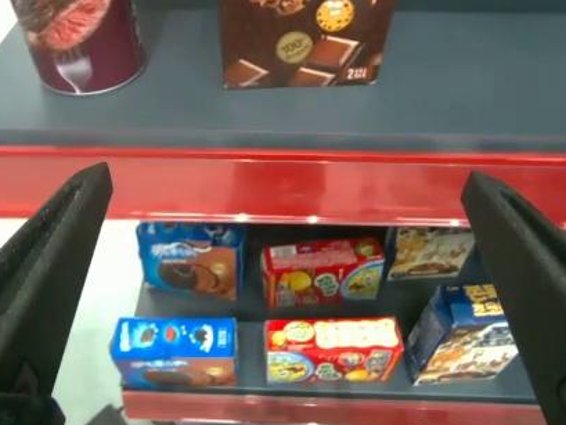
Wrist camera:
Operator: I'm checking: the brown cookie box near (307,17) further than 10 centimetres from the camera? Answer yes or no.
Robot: yes
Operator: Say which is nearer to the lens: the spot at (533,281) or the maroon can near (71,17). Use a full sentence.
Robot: Of the spot at (533,281) and the maroon can near (71,17), the one in front from the camera's view is the spot at (533,281).
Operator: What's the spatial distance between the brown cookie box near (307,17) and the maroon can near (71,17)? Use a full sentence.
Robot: distance from the brown cookie box near (307,17) to the maroon can near (71,17) is roughly 12 centimetres
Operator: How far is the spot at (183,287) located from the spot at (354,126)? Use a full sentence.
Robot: The spot at (183,287) and the spot at (354,126) sit about 44 centimetres from each other.
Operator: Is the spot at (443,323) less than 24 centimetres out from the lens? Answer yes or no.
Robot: no
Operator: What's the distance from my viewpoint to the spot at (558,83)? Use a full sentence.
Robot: Measured from the camera, the spot at (558,83) is 27 centimetres away.
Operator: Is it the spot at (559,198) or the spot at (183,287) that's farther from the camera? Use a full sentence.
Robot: Comparing the spot at (559,198) with the spot at (183,287), the object at greater depth is the spot at (183,287).
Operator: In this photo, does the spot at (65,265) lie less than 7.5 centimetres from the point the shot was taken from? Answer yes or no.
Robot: no
